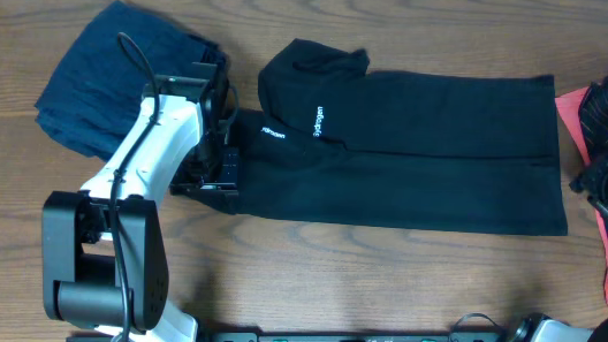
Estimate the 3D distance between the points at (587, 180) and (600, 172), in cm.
2.2
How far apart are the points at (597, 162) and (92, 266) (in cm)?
66.7
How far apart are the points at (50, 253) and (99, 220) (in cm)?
4.8
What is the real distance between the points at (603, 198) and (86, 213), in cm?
66.1
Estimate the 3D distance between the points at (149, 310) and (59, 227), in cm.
10.6
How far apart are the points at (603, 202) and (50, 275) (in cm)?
69.5
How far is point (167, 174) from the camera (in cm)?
54.4
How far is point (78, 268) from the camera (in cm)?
47.0
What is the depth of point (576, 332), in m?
0.586
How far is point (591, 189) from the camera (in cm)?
74.3
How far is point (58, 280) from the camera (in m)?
0.456
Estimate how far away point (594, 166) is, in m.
0.750
